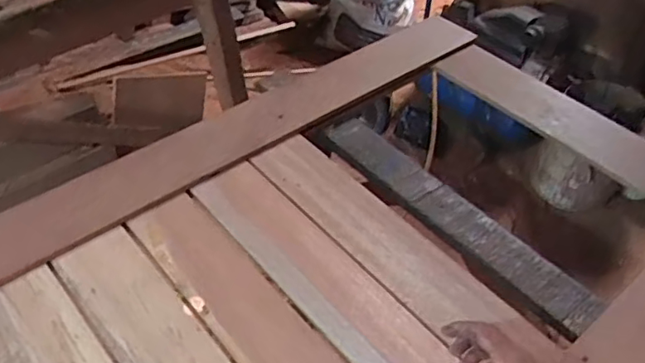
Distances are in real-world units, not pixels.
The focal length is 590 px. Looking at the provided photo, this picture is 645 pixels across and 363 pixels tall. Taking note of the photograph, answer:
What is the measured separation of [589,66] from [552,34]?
0.498 ft

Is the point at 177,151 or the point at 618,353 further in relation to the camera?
the point at 177,151

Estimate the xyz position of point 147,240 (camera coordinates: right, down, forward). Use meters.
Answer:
(-0.259, 0.088, 0.865)

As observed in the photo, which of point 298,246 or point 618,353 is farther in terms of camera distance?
point 298,246

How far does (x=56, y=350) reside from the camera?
733mm

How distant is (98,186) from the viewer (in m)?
0.955

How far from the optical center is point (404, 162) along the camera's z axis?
101.9 cm

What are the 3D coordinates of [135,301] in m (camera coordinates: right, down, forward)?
(-0.249, 0.160, 0.779)

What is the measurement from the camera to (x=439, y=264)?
0.828 m

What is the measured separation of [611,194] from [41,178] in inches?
62.91

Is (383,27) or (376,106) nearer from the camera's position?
(376,106)

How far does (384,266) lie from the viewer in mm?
835

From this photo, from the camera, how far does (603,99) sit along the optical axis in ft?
5.498

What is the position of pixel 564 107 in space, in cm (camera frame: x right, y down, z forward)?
(44.4, -13.6, 107.1)

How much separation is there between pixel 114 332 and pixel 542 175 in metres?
1.438

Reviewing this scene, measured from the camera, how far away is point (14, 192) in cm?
145.0

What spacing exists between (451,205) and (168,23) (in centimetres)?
151.1

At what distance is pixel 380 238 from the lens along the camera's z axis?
870 mm

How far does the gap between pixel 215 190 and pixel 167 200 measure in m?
0.077

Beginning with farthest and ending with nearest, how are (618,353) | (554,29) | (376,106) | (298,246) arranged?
(376,106), (554,29), (298,246), (618,353)

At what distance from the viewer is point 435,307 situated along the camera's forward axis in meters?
0.783

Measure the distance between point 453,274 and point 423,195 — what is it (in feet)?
0.572

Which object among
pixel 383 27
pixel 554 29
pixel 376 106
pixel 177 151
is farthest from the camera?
pixel 383 27
